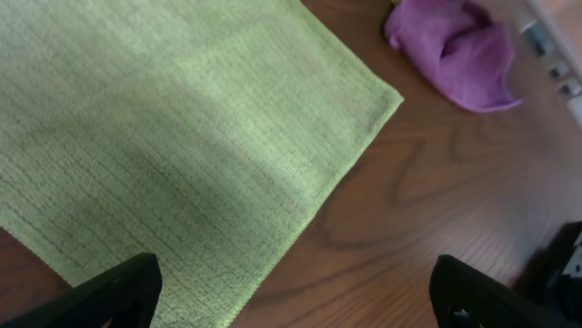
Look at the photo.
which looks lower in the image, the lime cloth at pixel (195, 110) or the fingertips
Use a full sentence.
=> In the image, the fingertips appear lower than the lime cloth at pixel (195, 110).
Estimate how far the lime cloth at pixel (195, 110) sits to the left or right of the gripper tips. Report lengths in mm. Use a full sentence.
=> The lateral shift required before the jaws line up with the lime cloth at pixel (195, 110) is 72 mm to the left.
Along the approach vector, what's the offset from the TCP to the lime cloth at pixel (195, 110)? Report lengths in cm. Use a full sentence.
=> The along-axis distance from the fingertips to the lime cloth at pixel (195, 110) works out to 14.1 cm.
